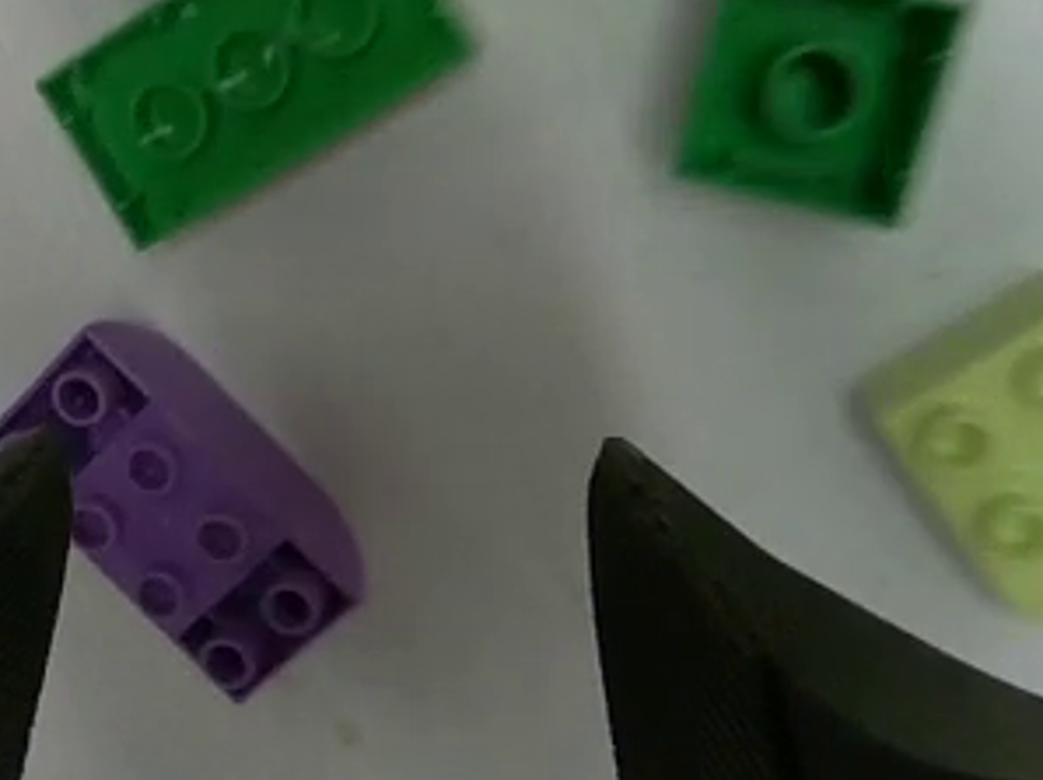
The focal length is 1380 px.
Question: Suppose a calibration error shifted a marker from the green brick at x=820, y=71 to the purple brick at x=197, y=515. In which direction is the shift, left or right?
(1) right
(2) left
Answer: 2

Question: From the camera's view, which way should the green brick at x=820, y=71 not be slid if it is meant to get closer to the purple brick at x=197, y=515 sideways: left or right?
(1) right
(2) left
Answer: 1

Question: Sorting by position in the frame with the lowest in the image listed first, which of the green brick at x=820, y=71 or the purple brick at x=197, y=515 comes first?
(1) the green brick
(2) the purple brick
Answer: 2

